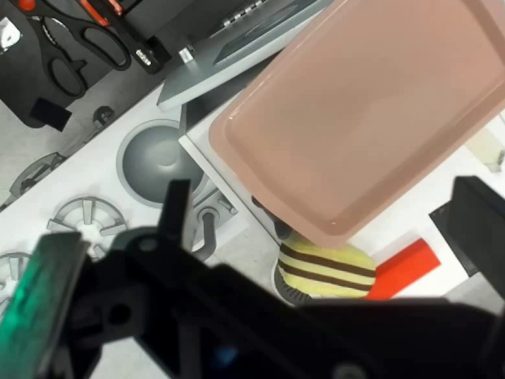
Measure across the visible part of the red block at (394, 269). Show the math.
True size ≈ 3.4 cm
Edge pixels: (388, 259), (406, 287)
Size in pixels = √((406 − 388)² + (287 − 259)²) = 33 px
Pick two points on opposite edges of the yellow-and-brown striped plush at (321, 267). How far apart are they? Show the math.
True size ≈ 8.8 cm
Edge pixels: (278, 258), (374, 279)
Size in pixels = √((374 − 278)² + (279 − 258)²) = 98 px
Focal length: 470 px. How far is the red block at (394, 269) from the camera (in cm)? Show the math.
Depth = focal length × true size ÷ size in pixels = 470 × 3.4 ÷ 33 = 48.4 cm
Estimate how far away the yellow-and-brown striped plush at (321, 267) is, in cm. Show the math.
Depth = focal length × true size ÷ size in pixels = 470 × 8.8 ÷ 98 = 42.2 cm
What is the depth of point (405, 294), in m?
0.49
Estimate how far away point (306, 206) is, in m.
0.38
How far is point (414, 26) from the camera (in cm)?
34.4
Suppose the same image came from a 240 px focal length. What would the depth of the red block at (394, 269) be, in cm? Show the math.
Depth = focal length × true size ÷ size in pixels = 240 × 3.4 ÷ 33 = 24.7 cm
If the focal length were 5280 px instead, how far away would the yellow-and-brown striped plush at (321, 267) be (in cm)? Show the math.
Depth = focal length × true size ÷ size in pixels = 5280 × 8.8 ÷ 98 = 474.1 cm
